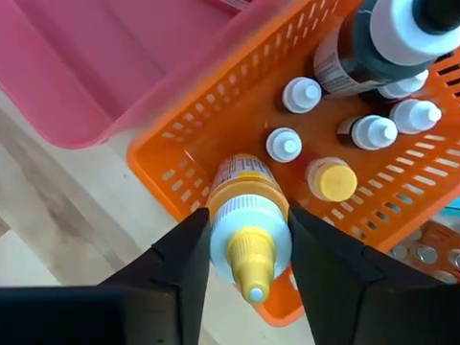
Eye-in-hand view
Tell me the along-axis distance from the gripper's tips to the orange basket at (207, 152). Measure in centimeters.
approximately 9.1 cm
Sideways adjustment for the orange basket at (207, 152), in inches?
left by 0.9 in
